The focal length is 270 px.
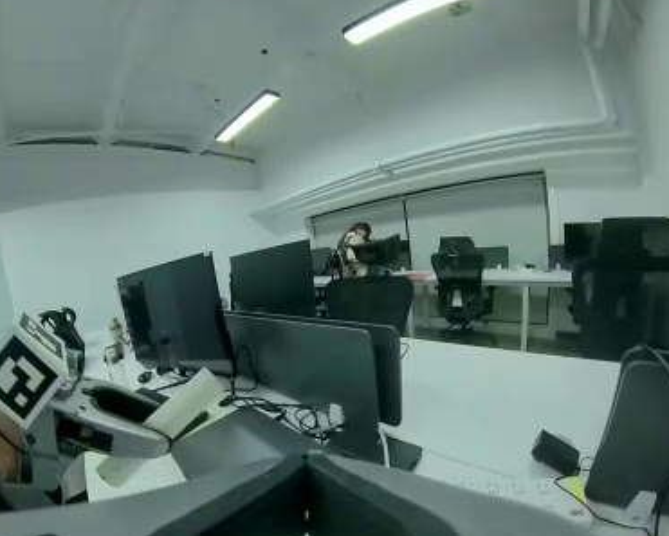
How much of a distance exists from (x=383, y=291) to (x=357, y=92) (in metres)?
3.216

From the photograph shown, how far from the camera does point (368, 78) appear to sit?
3302mm

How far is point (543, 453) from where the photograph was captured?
1.221 ft

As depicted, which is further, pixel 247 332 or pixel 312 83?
pixel 312 83

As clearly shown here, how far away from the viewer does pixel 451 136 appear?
10.002 ft

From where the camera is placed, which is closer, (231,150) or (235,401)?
(235,401)

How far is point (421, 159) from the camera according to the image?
9.934ft

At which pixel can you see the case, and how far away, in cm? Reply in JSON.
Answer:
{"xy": [192, 401], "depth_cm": 23.8}

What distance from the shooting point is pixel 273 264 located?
1014mm

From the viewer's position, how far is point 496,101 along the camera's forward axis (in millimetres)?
2654

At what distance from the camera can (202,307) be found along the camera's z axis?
730 mm

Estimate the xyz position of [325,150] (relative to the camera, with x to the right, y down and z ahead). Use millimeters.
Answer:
(-117, -1835, 4229)

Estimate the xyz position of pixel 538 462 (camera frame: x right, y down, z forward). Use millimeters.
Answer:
(405, 346, 379)

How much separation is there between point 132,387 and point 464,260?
274.2 cm

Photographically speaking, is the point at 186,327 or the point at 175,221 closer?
the point at 186,327

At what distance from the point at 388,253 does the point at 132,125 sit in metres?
4.214

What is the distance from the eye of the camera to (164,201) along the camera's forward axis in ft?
13.084

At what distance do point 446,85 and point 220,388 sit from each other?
380.8 centimetres
